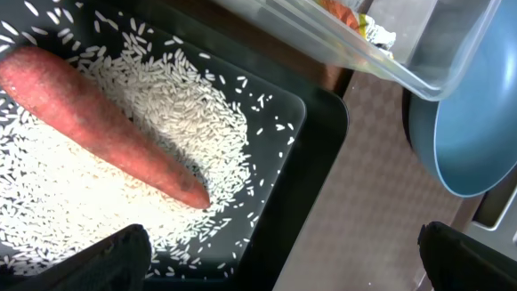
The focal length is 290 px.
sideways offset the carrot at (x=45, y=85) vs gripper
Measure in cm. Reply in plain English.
Maybe 10.4 centimetres to the left.
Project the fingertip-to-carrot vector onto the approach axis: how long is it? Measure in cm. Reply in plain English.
5.2 centimetres.
